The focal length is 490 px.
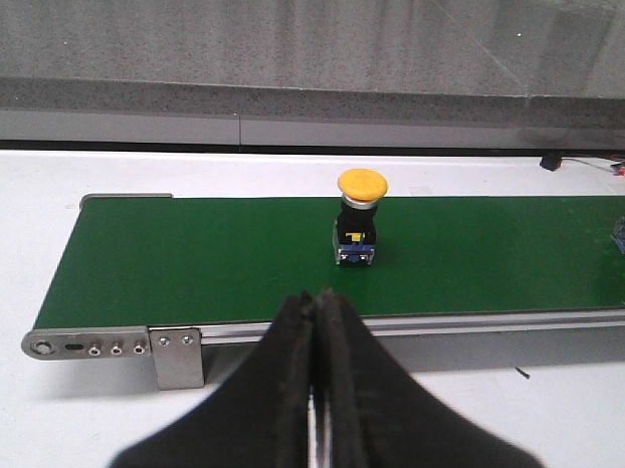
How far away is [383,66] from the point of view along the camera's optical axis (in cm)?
67.5

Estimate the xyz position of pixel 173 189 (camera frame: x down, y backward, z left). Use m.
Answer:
(-0.053, -0.581, 0.164)

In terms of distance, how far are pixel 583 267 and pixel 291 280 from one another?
0.814ft

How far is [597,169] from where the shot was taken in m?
0.69

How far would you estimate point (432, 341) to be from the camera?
43.9cm

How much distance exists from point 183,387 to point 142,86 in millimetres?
365

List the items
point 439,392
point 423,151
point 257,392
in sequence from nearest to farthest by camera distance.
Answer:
1. point 257,392
2. point 439,392
3. point 423,151

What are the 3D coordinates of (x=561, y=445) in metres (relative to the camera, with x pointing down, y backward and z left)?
(0.156, -0.373, -0.184)

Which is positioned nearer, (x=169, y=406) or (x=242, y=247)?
(x=169, y=406)

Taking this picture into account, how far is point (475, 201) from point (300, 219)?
0.585ft

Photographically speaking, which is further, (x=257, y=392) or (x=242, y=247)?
(x=242, y=247)

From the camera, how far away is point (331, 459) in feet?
0.26

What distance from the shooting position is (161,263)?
390 mm

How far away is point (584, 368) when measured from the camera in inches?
16.88

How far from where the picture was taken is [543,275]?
1.346 ft

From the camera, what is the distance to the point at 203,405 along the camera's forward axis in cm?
7.2

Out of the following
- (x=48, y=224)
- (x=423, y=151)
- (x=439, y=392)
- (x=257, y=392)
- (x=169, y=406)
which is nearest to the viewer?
(x=257, y=392)

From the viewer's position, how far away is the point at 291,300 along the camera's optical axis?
11.4cm

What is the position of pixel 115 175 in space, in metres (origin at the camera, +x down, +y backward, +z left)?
(-0.071, -0.592, 0.236)

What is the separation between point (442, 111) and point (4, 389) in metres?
0.55

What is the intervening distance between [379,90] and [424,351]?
335mm

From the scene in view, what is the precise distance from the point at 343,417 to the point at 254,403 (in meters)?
0.01

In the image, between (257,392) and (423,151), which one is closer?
(257,392)
